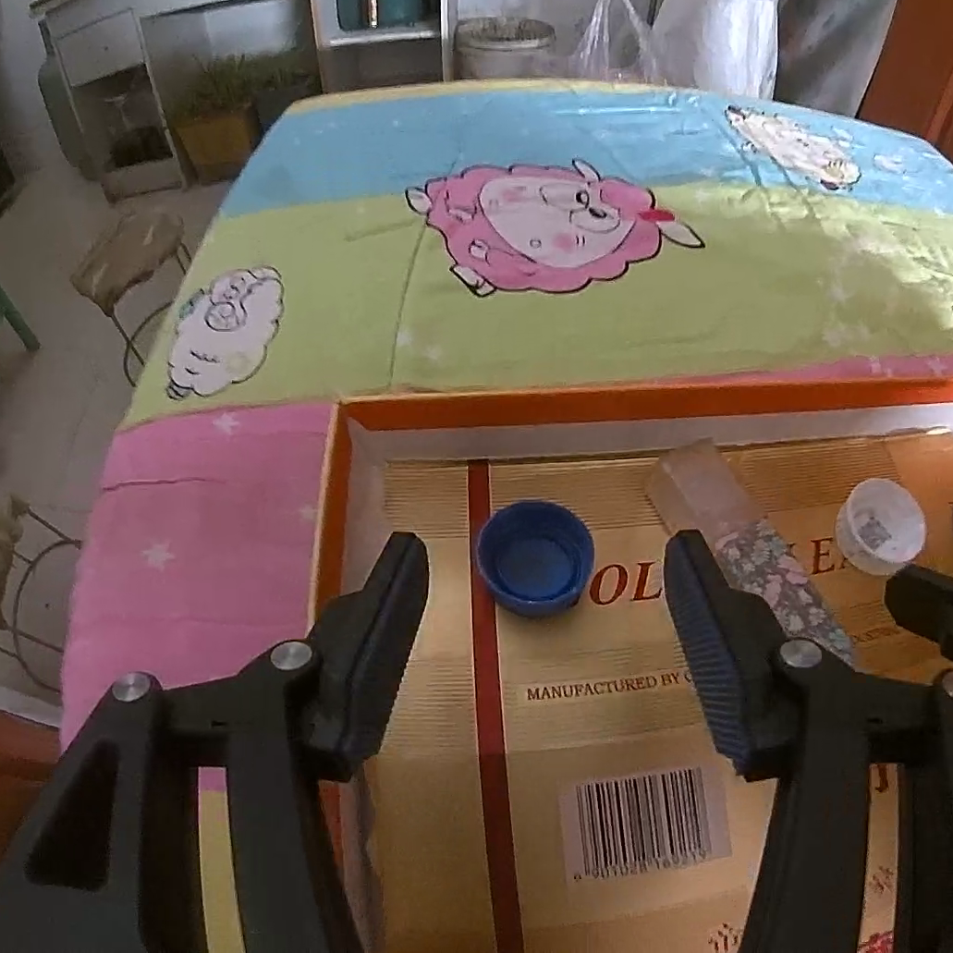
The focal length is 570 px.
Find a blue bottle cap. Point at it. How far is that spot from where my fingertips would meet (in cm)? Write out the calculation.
Where the fingertips would meet: pixel (549, 545), depth ~ 13.1 cm
Blue bottle cap: pixel (535, 558), depth ~ 14.9 cm
Ahead = object depth - fingertip depth = 14.9 - 13.1 = 1.8 cm
Right of the fingertips ~ -0.4 cm
Down from the fingertips ~ 0.9 cm
Distance = sqrt(ahead**2 + right**2 + down**2) = sqrt(1.8**2 + (-0.4)**2 + 0.9**2) = 2.1 cm
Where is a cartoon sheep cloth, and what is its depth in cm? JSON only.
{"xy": [556, 233], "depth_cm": 24.7}
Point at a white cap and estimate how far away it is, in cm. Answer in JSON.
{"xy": [882, 524], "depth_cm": 15.3}
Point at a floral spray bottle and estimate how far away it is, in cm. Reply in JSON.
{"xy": [751, 547], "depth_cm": 13.7}
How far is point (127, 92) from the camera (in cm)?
112.4
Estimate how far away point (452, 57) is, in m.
1.292
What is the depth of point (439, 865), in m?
0.098
